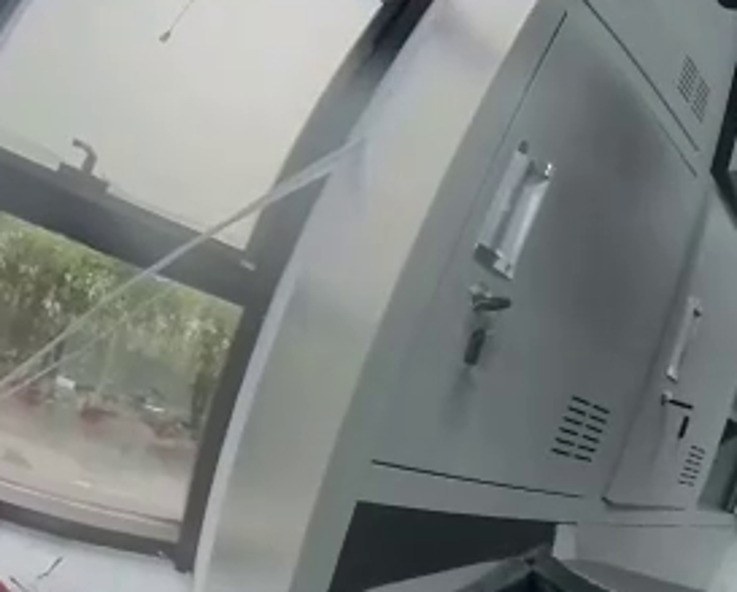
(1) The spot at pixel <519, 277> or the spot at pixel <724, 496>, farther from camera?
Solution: The spot at pixel <724, 496>.
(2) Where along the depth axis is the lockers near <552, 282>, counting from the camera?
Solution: Around 325 mm.
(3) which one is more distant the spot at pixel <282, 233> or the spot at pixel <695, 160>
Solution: The spot at pixel <282, 233>.
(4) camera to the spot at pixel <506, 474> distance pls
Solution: Around 319 mm.
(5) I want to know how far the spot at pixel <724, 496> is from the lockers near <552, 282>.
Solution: Around 780 mm.
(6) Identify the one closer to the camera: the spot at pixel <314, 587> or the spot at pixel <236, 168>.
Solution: The spot at pixel <314, 587>.
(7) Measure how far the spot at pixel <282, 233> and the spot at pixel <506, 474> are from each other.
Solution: Around 746 mm.
